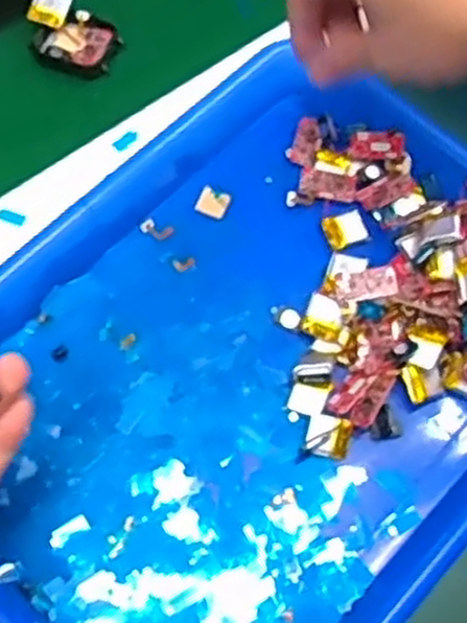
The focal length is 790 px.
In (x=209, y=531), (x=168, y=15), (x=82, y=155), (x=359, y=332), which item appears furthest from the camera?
(x=168, y=15)

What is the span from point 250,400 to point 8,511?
12.5 centimetres

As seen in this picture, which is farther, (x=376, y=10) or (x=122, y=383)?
(x=122, y=383)

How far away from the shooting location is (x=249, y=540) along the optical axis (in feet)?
1.165

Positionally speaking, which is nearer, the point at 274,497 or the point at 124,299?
the point at 274,497

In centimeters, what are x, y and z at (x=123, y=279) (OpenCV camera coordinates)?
(-5.6, -1.5, 41.3)

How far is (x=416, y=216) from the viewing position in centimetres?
41.4

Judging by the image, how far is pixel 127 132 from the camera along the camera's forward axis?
18.10 inches

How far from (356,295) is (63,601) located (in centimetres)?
20.0

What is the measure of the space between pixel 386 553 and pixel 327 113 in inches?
9.40

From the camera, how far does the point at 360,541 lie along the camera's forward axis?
0.356 meters

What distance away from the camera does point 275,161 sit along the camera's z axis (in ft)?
1.456

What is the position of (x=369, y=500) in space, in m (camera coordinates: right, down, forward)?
(0.065, 0.090, 0.365)

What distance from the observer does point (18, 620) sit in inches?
12.85

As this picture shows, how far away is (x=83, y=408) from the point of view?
37.9cm

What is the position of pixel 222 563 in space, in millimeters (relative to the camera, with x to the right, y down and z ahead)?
(-5, 116, 350)

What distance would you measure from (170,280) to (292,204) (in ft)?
0.255

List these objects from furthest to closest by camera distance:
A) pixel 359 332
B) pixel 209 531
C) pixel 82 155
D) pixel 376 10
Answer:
pixel 82 155 → pixel 359 332 → pixel 209 531 → pixel 376 10

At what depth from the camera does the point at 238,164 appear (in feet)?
1.451

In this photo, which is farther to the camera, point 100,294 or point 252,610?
point 100,294

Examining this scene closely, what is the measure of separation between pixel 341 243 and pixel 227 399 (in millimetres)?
105

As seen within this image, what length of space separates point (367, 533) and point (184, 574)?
87mm

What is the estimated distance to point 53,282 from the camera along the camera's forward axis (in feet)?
1.327
